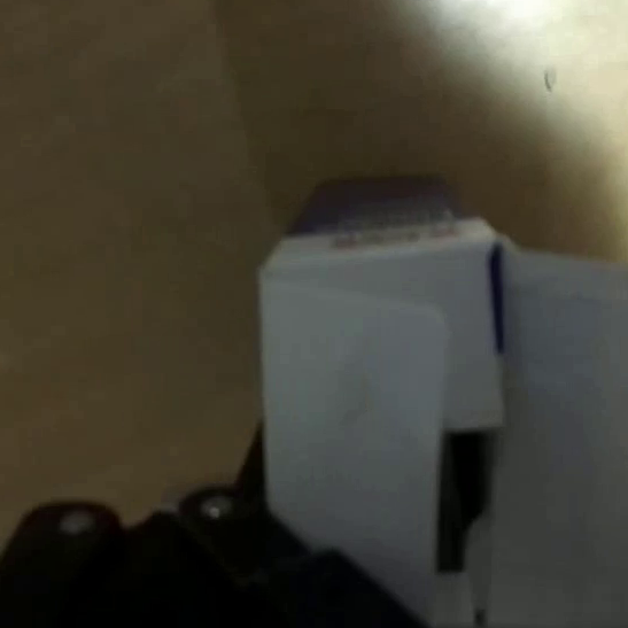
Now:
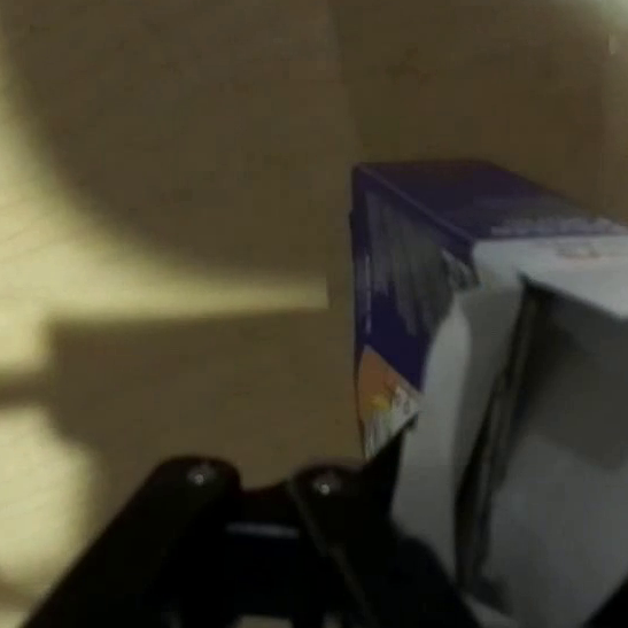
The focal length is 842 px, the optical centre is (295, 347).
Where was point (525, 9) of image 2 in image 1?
[449, 39]
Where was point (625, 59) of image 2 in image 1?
[565, 92]
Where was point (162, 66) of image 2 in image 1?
[25, 114]
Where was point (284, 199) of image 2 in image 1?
[180, 267]
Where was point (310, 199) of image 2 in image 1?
[212, 266]
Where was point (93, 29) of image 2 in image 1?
out of view
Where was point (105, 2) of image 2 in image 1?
out of view
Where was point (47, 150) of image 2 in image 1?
out of view
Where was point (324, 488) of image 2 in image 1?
on the gripper
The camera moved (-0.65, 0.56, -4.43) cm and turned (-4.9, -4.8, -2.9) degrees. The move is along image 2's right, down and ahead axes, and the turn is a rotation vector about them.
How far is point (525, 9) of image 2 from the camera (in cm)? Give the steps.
Same point in image 1: (449, 39)
Lens distortion: small
Without the rotation = (449, 39) rotated by (4.9, 4.8, 2.9) degrees = (549, -42)
Shift in y = -42 - 9 = -51 px
Pixels from centre = -42 - 347 = -389 px
Depth = (focal length × move down - pixels from centre × move ahead) / shift = (842 × 0.56 - (-389) × (-4.43)) / (-51) = (471.52 - 1723.27) / (-51) = -1251.75 / (-51) = 24.5 cm
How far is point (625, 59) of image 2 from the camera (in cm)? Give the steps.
Same point in image 1: (565, 92)
Lens distortion: small
Without the rotation = (565, 92) rotated by (4.9, 4.8, 2.9) degrees = (670, 18)
Shift in x = 670 - 625 = 45 px
Pixels from centre = 670 - 295 = 375 px
Depth = (focal length × move right - pixels from centre × move ahead) / shift = (842 × (-0.65) - 375 × (-4.43)) / 45 = (-547.3 - (-1661.25)) / 45 = 1113.95 / 45 = 24.8 cm
